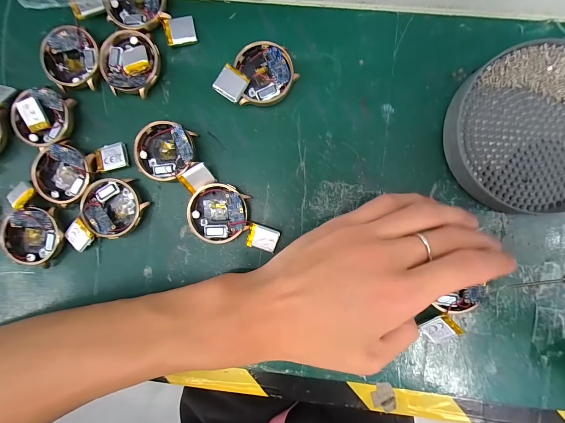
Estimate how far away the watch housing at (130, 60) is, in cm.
19.5
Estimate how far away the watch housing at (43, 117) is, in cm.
19.8
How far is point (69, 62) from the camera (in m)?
0.191
